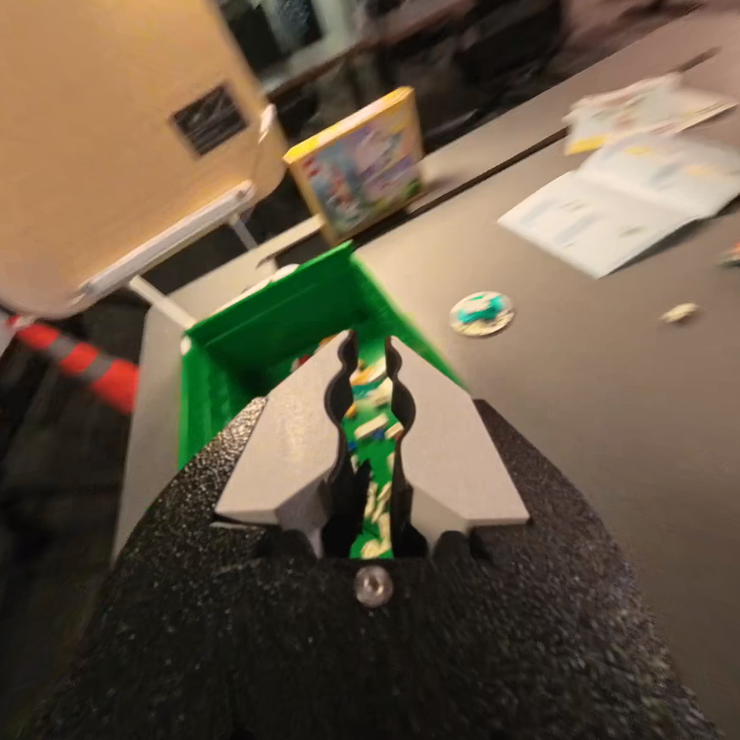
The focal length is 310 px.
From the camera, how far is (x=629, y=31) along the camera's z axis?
7.718 feet

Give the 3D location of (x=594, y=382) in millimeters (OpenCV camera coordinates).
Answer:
(201, 12, 278)

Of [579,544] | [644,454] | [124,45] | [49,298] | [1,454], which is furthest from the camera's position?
[1,454]

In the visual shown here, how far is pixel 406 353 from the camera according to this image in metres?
0.117

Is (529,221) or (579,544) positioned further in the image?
(529,221)

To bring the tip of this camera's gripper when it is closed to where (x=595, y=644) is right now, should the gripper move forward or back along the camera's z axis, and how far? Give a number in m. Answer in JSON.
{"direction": "back", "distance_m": 0.108}

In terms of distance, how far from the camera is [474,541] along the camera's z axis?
0.202 feet

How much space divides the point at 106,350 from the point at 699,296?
2.592m

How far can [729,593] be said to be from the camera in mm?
186

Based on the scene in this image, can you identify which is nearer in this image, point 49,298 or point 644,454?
point 644,454

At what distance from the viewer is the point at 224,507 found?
0.212ft

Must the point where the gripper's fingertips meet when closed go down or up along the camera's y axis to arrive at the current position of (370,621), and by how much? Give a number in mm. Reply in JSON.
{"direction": "down", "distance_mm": 52}

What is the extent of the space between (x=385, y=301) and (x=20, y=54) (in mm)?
366

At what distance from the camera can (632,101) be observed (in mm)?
495

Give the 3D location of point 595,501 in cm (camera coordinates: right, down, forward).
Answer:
(16.7, 9.8, 23.1)

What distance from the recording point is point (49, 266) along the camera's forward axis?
1.046 feet

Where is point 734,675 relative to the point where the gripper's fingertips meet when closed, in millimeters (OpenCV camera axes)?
(199, 182, 18)

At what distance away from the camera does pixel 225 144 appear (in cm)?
33.5

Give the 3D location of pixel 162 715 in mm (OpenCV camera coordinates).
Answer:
(-25, 42, 38)

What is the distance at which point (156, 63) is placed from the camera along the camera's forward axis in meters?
0.292

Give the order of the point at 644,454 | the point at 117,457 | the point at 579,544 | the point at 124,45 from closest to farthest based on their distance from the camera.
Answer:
the point at 579,544, the point at 644,454, the point at 124,45, the point at 117,457

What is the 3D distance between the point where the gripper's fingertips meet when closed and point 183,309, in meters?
0.556

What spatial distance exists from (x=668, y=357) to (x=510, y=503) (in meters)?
0.310

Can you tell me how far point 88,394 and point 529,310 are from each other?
2.323 metres

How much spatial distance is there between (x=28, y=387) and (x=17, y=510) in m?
0.501

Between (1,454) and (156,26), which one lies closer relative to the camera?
(156,26)

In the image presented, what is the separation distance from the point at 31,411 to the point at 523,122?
274.1 centimetres
